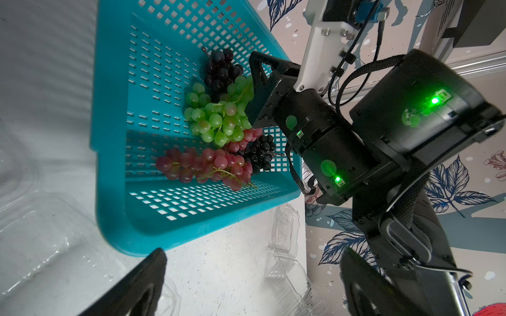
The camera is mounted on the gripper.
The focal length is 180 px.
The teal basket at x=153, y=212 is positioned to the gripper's left.
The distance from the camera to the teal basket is 14.6 centimetres.
